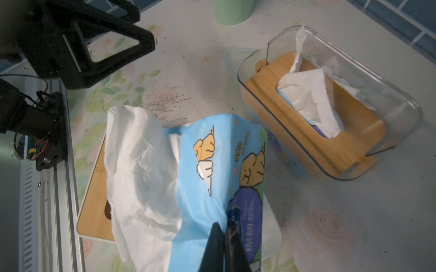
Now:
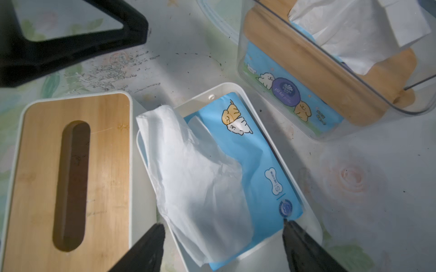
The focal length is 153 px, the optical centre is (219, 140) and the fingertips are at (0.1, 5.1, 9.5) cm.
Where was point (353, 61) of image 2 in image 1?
[322, 126]
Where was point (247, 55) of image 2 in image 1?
[245, 108]
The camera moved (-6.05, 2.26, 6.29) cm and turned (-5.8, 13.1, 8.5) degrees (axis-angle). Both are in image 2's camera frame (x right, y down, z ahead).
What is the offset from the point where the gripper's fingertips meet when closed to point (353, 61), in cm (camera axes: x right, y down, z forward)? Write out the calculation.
Match in image 1: (322, 126)
Lens distortion: small
Corrected for the turn = (322, 126) rotated by (5.8, -13.1, -8.5) degrees = (275, 101)
Parallax in x = 275 − 353 = -78 px
Pixels from centre = 275 − 219 = 56 px
Depth = (focal length × move right − pixels from centre × move ahead) ÷ parallax = (153 × (-6.05) − 56 × 6.29) ÷ (-78) = (-925.65 − 352.24) ÷ (-78) = -1277.89 ÷ (-78) = 16.4 cm
Right of the camera ≈ 14.3 cm
Down from the camera ≈ -7.9 cm
Offset = (right, down, depth) − fingertips = (14.3, -7.9, 16.4) − (0.1, 5.1, 9.5) = (14.2, -13.0, 6.9) cm
Would closing now pinch that exact spot? no
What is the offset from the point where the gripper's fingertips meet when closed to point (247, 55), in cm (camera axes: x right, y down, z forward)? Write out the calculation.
Match in image 1: (245, 108)
Lens distortion: small
Corrected for the turn = (245, 108) rotated by (5.8, -13.1, -8.5) degrees = (204, 91)
Parallax in x = 204 − 247 = -43 px
Pixels from centre = 204 − 219 = -15 px
Depth = (focal length × move right − pixels from centre × move ahead) ÷ parallax = (153 × (-6.05) − (-15) × 6.29) ÷ (-43) = (-925.65 − (-94.35)) ÷ (-43) = -831.3 ÷ (-43) = 19.3 cm
Right of the camera ≈ 3.4 cm
Down from the camera ≈ -10.1 cm
Offset = (right, down, depth) − fingertips = (3.4, -10.1, 19.3) − (0.1, 5.1, 9.5) = (3.3, -15.2, 9.8) cm
Would closing now pinch that exact spot? no
